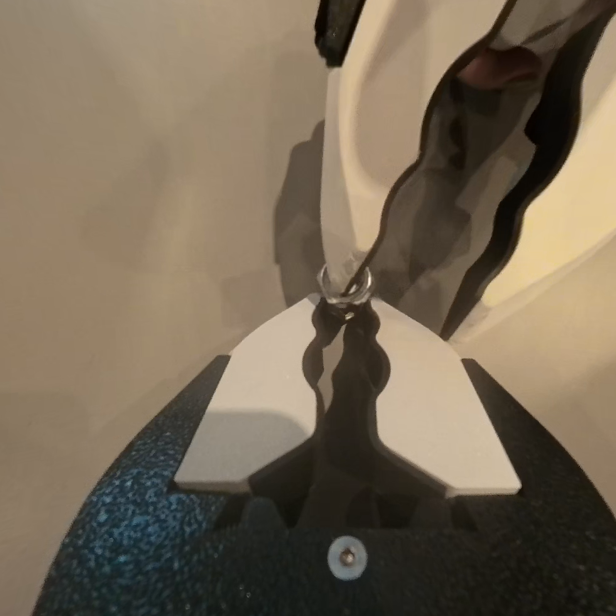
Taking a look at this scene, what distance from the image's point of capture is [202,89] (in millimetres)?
171

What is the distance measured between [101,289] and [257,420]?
117 millimetres

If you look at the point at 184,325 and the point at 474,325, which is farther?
the point at 184,325

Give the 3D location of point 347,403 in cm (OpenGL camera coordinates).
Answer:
(1.8, -4.2, -13.9)

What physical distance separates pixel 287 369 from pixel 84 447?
0.110 metres

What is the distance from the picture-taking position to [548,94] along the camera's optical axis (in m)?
0.081

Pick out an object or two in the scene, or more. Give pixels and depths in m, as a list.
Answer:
- silver nut (347, 300): 0.110 m

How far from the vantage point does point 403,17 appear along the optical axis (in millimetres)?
71

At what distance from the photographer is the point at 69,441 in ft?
0.483

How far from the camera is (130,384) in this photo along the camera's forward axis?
149 millimetres

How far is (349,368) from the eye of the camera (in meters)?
0.142

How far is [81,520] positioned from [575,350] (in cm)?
17.5

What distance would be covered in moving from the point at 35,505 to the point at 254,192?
6.22 inches

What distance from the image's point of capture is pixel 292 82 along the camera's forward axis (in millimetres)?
169

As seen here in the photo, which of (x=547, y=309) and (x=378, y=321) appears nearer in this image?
(x=378, y=321)

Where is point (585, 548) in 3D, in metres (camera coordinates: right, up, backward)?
(0.045, -0.039, -0.047)

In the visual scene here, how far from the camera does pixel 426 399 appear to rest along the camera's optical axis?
78mm
